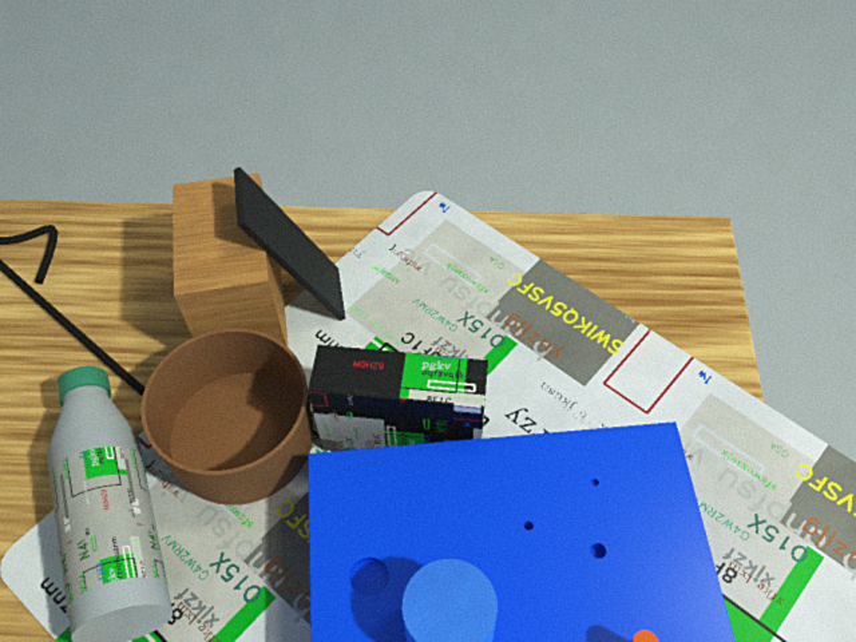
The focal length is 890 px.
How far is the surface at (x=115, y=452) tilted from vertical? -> Approx. 51°
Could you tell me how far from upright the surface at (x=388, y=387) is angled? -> Approx. 90°
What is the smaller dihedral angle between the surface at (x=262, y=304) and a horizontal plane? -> Approx. 90°
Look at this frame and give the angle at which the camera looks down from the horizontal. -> Approx. 57°
